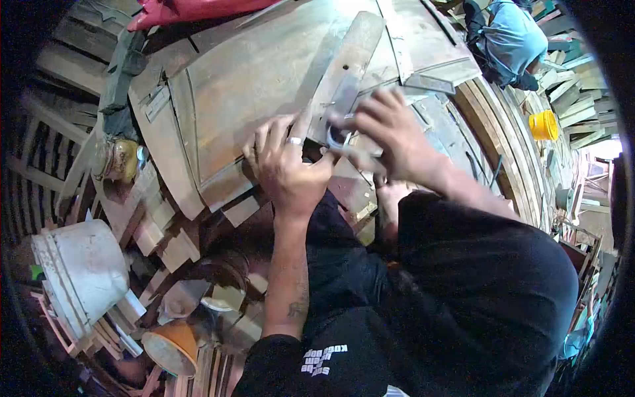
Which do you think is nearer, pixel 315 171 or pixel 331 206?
pixel 315 171

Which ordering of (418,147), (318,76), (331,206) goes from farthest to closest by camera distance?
(331,206) → (318,76) → (418,147)

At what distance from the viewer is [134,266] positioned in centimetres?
56.4

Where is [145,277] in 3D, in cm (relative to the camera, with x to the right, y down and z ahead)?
(-69.5, 30.6, 57.4)

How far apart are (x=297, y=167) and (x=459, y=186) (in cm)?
21.8

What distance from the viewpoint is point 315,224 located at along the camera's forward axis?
434mm

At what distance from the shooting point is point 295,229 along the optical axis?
27.1 centimetres

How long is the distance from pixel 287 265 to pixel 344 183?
75.9 cm

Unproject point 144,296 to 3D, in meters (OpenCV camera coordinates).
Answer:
(-0.738, 0.406, 0.574)

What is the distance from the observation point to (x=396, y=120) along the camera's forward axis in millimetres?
208

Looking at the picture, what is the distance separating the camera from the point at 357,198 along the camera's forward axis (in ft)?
3.329

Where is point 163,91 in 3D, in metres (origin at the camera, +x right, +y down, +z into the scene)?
(-0.295, -0.217, 0.268)

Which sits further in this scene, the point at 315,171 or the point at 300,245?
the point at 300,245

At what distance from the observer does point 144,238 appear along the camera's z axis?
16.59 inches

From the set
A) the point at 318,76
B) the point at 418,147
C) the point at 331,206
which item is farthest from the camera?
the point at 331,206

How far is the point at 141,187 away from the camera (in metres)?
0.336

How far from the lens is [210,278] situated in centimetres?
68.0

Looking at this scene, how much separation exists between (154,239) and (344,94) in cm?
57.7

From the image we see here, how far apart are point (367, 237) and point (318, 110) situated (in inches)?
14.10

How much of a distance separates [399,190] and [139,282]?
1.029m

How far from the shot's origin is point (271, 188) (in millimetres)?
257

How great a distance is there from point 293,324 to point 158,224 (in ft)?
1.386
